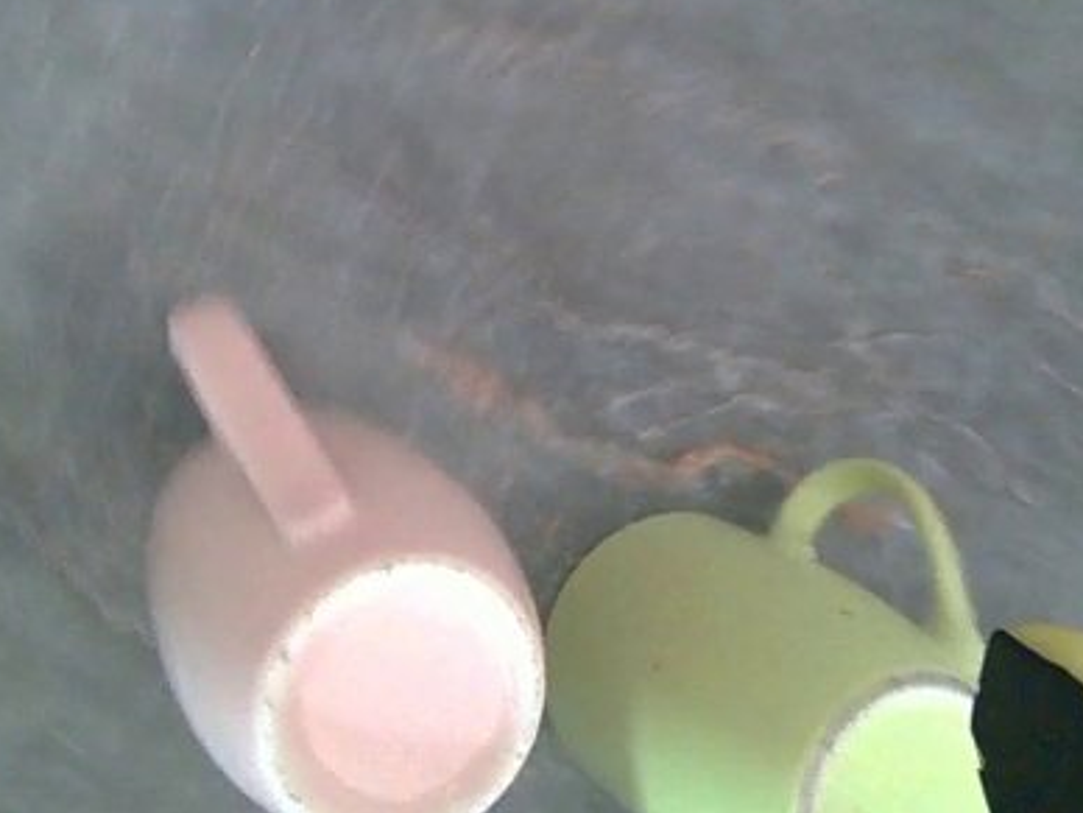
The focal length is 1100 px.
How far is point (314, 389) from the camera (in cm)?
29.2
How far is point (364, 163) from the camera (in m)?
0.296
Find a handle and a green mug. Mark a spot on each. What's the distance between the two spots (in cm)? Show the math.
Handle: at (255, 417), depth ≈ 22.0 cm
Green mug: at (743, 697), depth ≈ 23.8 cm
Difference across the image ≈ 12.0 cm
Depth difference = 23.8 - 22.0 = 1.8 cm
Distance = √(difference across the image² + depth difference²) = √(12.0² + 1.8²) = 12.1 cm
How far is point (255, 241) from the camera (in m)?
0.287
